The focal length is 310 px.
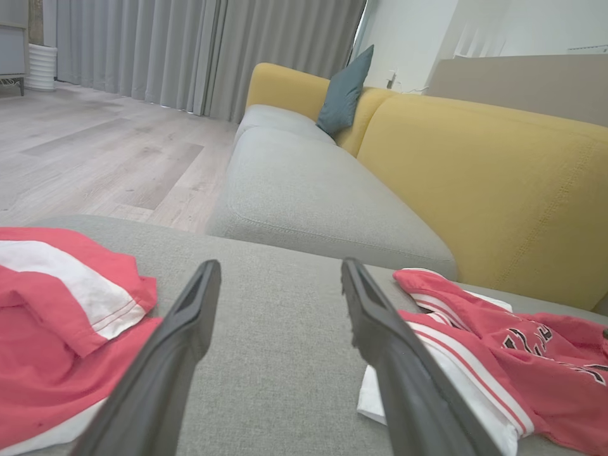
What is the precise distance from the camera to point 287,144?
1.205 meters

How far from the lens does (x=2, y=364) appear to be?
0.172 meters

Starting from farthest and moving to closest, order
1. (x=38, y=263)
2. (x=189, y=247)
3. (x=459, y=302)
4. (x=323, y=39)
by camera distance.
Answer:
1. (x=323, y=39)
2. (x=189, y=247)
3. (x=459, y=302)
4. (x=38, y=263)

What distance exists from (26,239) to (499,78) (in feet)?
5.061

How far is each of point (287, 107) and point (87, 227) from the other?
2559 mm

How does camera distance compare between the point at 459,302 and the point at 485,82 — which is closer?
the point at 459,302

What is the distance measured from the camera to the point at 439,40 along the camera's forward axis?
172.1 centimetres

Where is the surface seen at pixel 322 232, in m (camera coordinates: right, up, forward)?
(0.036, -0.009, 0.633)

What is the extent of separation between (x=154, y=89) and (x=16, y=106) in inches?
59.70

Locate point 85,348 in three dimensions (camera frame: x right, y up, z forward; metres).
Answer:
(-0.144, -0.079, 0.186)

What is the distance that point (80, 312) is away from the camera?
0.649 ft

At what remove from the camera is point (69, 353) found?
0.619 feet

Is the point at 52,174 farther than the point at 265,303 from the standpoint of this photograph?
Yes

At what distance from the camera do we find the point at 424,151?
105.7 cm

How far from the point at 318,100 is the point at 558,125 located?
2.220m

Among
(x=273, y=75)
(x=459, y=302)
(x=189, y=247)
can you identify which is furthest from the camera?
(x=273, y=75)

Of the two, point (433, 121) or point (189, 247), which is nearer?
point (189, 247)

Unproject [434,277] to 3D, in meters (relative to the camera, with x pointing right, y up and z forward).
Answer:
(0.172, -0.066, 0.421)

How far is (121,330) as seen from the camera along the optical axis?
215 millimetres

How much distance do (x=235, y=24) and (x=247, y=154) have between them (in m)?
2.865

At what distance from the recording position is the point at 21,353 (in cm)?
18.2

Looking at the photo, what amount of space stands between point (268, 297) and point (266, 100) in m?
2.658

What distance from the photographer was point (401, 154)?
119.3cm
